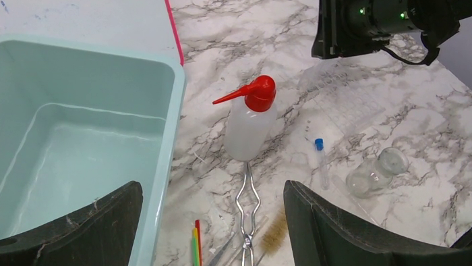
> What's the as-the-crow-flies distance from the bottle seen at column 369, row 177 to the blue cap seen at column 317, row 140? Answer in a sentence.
A straight line from the bottle seen at column 369, row 177 to the blue cap seen at column 317, row 140 would be 10.3cm long.
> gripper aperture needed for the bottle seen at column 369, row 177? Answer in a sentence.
The real-world width of the bottle seen at column 369, row 177 is close to 4.3cm.
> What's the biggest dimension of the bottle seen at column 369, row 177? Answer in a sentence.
The longest side of the bottle seen at column 369, row 177 is approximately 9.4cm.
